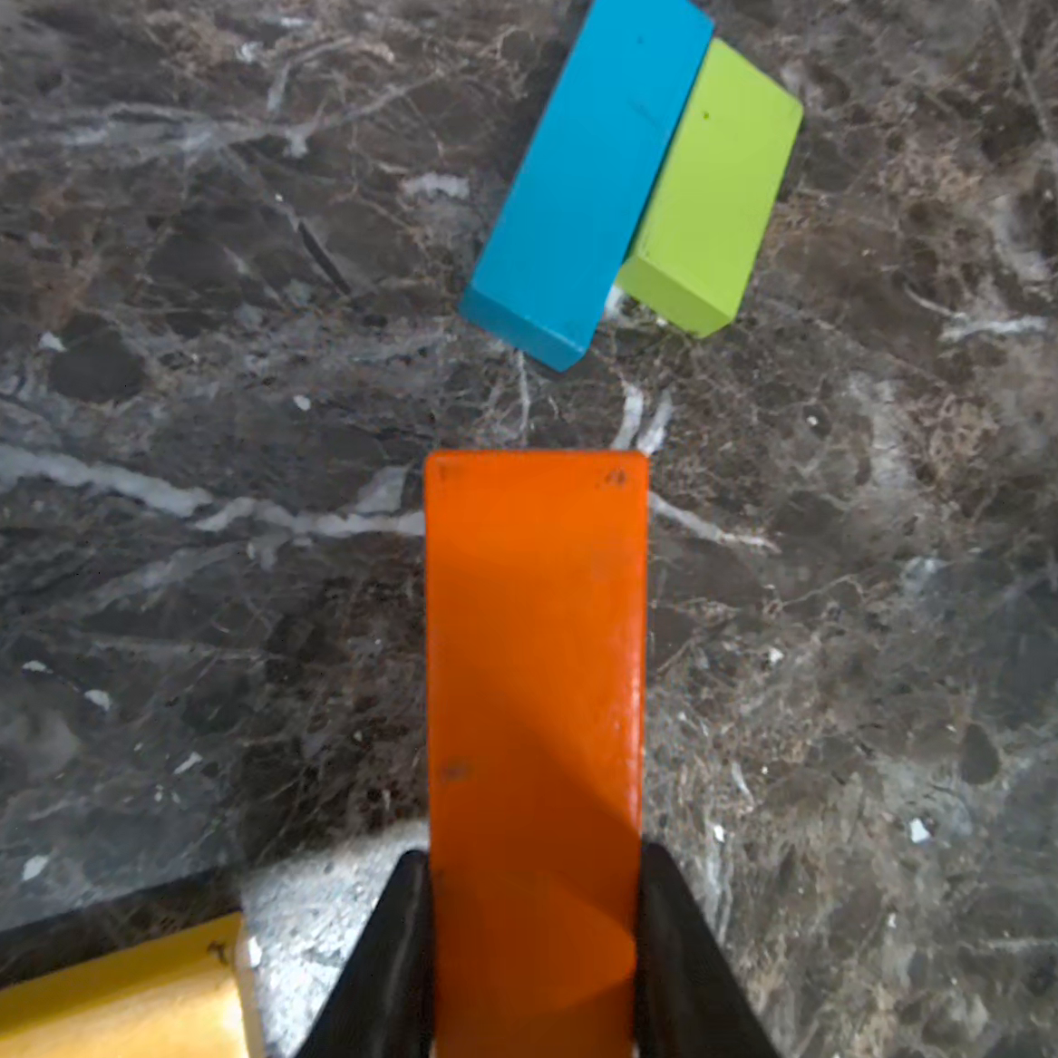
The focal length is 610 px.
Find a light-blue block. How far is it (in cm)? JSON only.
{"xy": [584, 179], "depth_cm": 13.8}
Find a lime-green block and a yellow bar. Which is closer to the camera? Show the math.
Lime-green block: pixel (711, 189), depth: about 14.9 cm
Yellow bar: pixel (60, 1026), depth: about 9.9 cm
Compare the depths: 9.9 < 14.9
Answer: yellow bar
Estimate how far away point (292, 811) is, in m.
0.125
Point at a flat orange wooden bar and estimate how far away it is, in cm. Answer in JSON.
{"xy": [537, 659], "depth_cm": 8.0}
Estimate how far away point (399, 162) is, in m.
0.140
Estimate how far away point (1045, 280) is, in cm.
20.5
